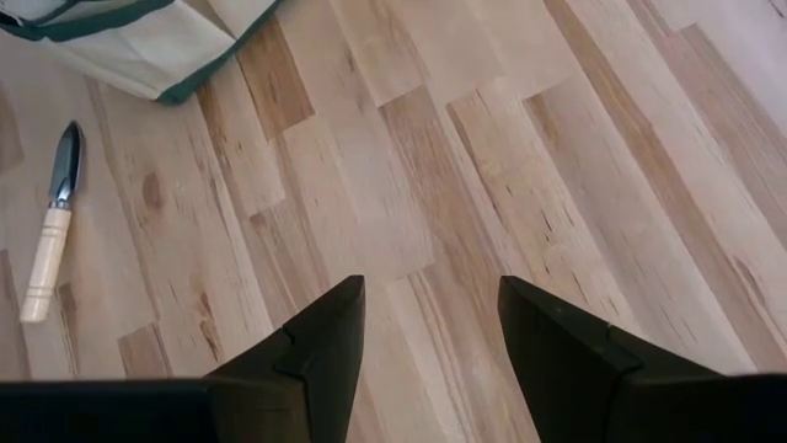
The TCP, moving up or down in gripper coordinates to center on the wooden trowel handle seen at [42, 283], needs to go 10.2 centimeters down.
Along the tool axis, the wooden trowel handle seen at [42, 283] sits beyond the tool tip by 18.4 centimeters.
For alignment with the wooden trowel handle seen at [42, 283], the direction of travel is left.
